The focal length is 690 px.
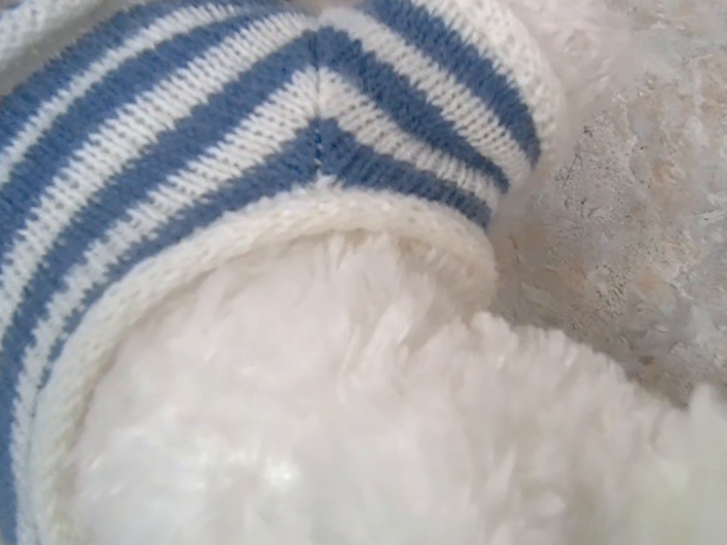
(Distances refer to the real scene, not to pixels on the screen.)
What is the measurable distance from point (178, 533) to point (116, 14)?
8.9 centimetres

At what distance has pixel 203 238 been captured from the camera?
115mm

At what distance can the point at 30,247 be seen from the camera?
0.418 feet

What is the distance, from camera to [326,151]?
120mm

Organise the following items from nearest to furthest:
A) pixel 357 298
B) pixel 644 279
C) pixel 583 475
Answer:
pixel 583 475 < pixel 357 298 < pixel 644 279

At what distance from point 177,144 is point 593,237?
0.189 metres

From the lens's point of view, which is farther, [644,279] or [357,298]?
[644,279]

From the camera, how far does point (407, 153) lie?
4.93 inches

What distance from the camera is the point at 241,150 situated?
12.0 centimetres

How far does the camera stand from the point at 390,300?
111 millimetres

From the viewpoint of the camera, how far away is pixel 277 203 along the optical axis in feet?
0.379

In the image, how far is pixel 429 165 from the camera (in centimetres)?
12.7

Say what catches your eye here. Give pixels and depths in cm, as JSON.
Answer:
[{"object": "sleeve", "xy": [453, 63], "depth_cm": 12.9}]

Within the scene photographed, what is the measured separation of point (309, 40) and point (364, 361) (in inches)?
2.35

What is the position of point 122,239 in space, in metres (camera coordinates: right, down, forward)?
(-0.039, -0.005, 0.120)

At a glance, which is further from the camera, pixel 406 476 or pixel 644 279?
pixel 644 279

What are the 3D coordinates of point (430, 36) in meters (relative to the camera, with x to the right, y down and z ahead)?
(0.013, -0.042, 0.130)
